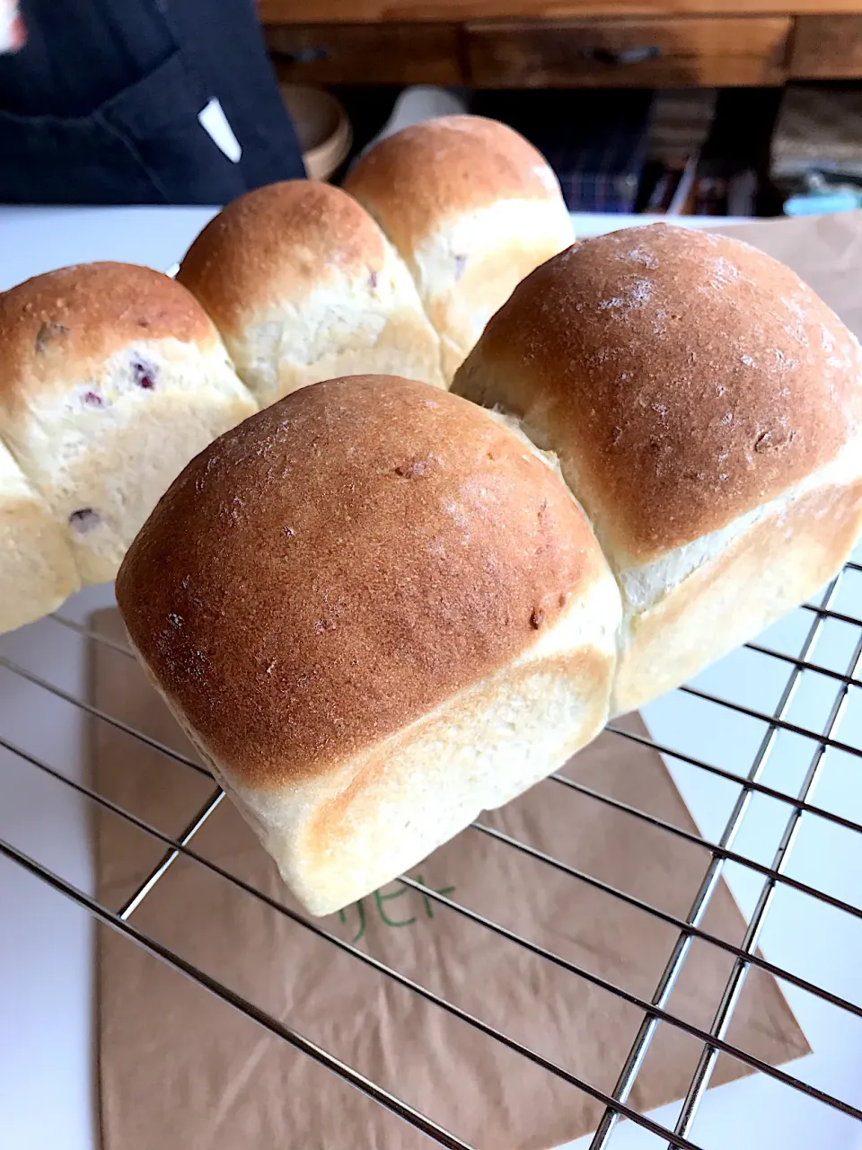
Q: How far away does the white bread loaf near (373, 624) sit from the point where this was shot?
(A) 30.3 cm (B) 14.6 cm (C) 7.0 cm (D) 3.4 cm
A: A
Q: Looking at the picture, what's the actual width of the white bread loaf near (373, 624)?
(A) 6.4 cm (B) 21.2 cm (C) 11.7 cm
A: C
